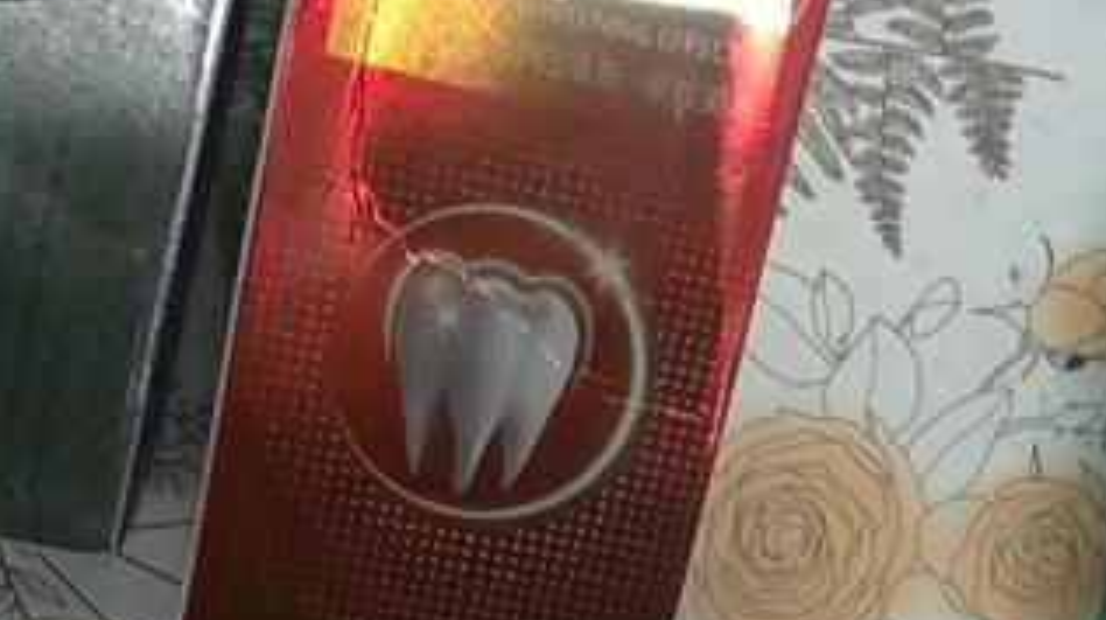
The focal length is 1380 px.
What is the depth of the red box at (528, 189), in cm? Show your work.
True size: about 5.3 cm
Edges: (272, 130), (763, 245)
Apparent size = sqrt((763 - 272)^2 + (245 - 130)^2) = 504 px
Depth = focal length * true size / apparent size = 1380 * 5.3 / 504 = 14.5 cm
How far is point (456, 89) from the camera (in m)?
0.140
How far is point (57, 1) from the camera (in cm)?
13.2
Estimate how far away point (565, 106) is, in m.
0.142
